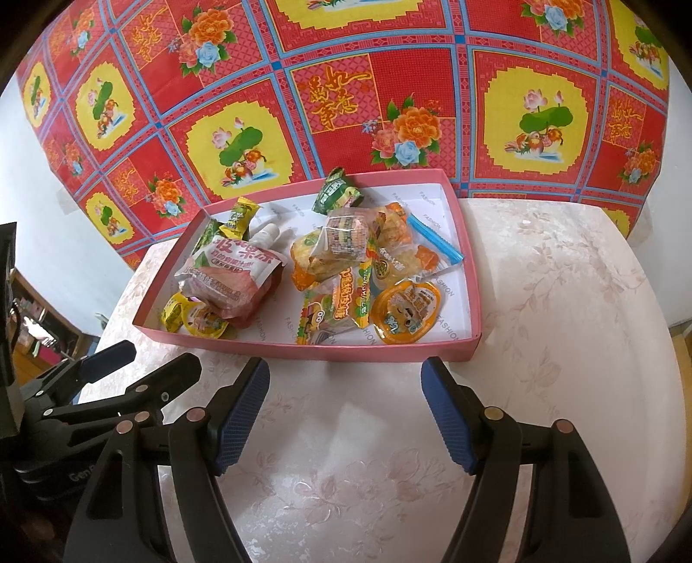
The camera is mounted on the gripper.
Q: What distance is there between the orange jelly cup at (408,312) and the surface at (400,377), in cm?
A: Around 3.9 cm, point to point.
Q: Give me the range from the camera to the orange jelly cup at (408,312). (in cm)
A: Estimated at 15.7 cm.
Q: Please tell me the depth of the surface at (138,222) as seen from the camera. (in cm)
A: The surface at (138,222) sits about 30.6 cm away.
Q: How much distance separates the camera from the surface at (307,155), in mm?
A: Close to 230 mm.
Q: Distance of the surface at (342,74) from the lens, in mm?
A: Somewhere near 163 mm.
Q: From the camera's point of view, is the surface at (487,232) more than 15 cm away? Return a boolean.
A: True
